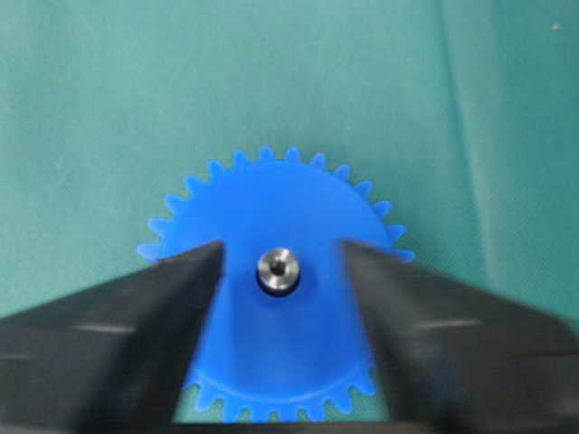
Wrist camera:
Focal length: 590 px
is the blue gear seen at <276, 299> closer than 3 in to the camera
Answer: no
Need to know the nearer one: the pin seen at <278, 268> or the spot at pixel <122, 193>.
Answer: pin seen at <278, 268>
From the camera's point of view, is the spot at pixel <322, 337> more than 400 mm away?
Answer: no
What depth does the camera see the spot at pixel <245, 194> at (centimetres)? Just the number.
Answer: 17.8
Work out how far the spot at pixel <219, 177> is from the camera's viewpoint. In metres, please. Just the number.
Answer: 0.181
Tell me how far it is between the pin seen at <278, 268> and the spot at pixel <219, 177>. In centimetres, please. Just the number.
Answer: 3.5
